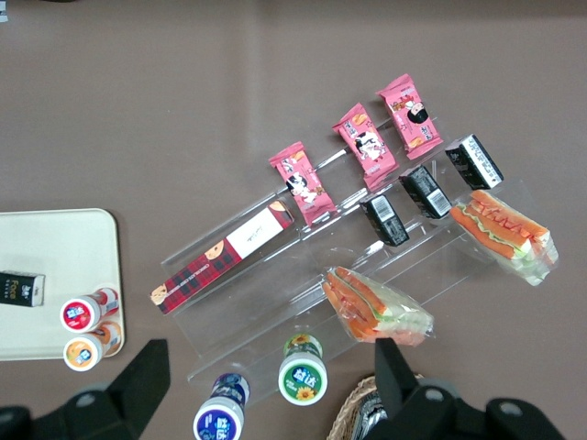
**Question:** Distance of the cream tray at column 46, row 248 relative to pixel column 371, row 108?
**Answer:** approx. 0.625 meters

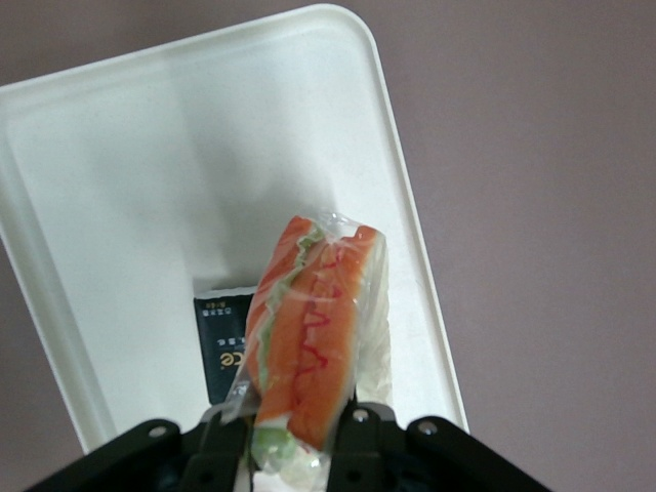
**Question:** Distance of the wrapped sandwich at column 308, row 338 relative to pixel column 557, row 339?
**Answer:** approx. 0.241 meters

